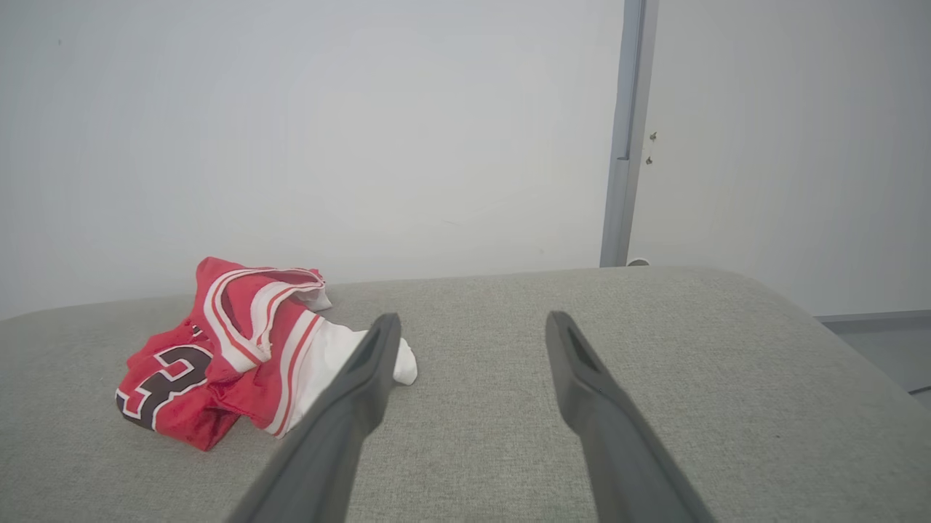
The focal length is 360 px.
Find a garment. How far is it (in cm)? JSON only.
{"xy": [217, 349], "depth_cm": 25.3}
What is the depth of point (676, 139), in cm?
57.8
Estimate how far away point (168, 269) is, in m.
0.62
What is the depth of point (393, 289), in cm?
41.3
